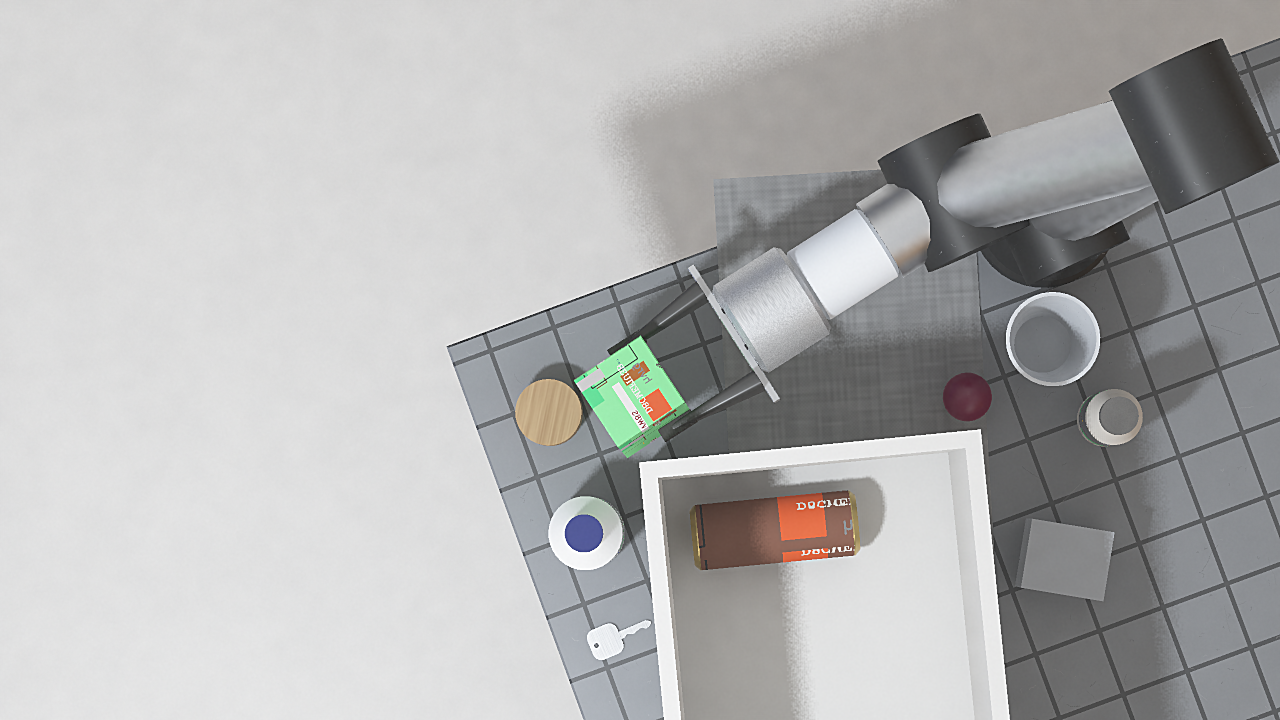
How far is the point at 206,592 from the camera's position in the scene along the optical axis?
3707 mm

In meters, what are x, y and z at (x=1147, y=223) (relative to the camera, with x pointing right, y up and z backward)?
(0.415, 0.112, -3.103)

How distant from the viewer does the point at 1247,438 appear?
121.82 inches

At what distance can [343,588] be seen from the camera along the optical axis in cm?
370.4

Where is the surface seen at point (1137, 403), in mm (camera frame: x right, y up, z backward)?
(394, -34, -3010)

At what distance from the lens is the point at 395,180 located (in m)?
3.719

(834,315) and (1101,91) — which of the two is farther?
(1101,91)

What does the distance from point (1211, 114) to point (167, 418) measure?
137.9 centimetres

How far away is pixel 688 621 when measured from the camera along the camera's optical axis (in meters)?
3.093

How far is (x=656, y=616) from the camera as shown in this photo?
9.438 feet

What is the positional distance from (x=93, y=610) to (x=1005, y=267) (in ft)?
3.593

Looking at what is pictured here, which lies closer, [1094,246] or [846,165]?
[1094,246]

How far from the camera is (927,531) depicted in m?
3.092

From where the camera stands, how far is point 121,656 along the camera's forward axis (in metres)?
3.706

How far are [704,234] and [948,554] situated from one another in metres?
0.706

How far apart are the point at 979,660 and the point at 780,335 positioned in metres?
0.296

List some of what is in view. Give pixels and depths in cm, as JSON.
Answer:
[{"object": "cup", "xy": [1053, 339], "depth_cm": 309.7}, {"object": "key", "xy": [610, 639], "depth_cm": 309.5}]

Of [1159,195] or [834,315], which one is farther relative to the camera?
[834,315]
